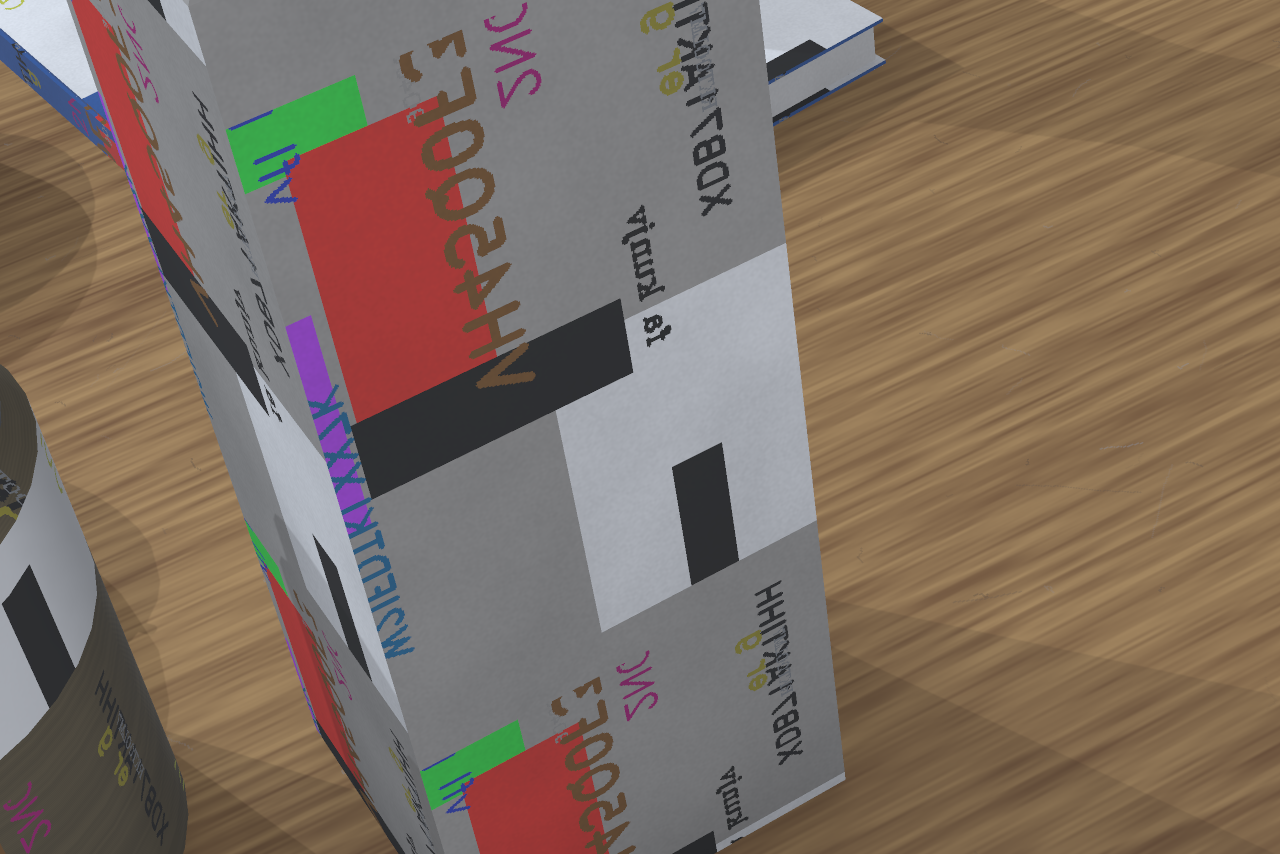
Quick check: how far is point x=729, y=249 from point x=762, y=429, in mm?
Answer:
35 mm
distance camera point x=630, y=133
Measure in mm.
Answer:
304 mm
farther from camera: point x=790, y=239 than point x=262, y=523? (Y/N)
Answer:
Y
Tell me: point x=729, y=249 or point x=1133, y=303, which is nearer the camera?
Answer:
point x=729, y=249
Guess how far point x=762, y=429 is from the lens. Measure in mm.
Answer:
349 mm
